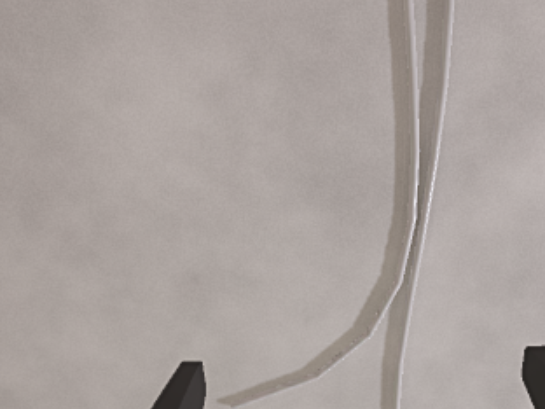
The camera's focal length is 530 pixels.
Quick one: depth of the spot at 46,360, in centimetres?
Roughly 23.8cm.

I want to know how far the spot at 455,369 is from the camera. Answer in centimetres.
Maybe 22.9cm.

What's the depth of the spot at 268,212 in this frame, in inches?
8.3in.

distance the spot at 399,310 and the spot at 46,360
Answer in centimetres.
Roughly 15.7cm.

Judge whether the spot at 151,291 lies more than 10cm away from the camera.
yes

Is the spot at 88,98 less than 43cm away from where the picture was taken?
yes

